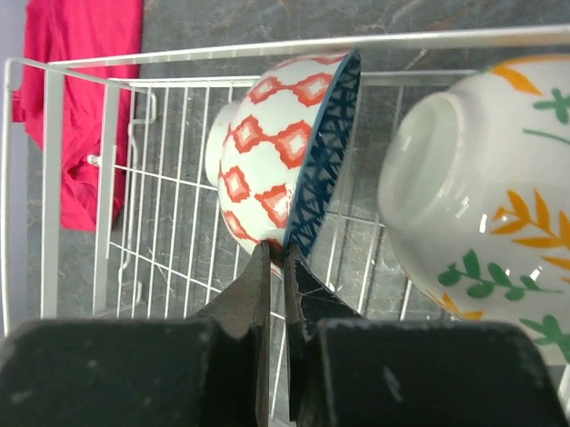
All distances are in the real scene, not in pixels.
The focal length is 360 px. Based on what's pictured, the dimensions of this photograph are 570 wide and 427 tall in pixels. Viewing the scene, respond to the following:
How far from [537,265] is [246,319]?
3.24 inches

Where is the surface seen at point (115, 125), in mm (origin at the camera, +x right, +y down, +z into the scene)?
(-177, -91, 367)

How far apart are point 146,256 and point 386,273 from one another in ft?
0.955

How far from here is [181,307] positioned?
39.5cm

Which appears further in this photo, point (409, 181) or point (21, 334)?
point (409, 181)

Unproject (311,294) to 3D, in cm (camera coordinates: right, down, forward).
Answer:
(0.7, 2.1, 9.2)

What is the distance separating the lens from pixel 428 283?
0.130 metres

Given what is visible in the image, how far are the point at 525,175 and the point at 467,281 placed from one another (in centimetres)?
3.7

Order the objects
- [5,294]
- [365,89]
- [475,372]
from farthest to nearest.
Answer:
1. [5,294]
2. [365,89]
3. [475,372]

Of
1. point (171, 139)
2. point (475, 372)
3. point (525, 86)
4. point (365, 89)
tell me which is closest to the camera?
point (475, 372)

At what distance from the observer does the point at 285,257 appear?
0.132 meters

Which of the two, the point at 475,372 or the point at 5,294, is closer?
the point at 475,372

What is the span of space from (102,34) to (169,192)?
0.221 metres

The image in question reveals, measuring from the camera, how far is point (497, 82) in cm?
11.4

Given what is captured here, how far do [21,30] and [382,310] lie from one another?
0.726m

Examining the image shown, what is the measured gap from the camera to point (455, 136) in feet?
0.364

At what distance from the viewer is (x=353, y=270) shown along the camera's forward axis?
0.908 feet

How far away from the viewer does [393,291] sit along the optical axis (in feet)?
0.855

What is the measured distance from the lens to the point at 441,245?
116mm

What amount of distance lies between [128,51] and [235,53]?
10.67 inches

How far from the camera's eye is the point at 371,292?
270 millimetres

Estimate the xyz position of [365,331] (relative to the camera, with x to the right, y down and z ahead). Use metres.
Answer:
(0.008, 0.011, 0.034)

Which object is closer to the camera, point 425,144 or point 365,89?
point 425,144
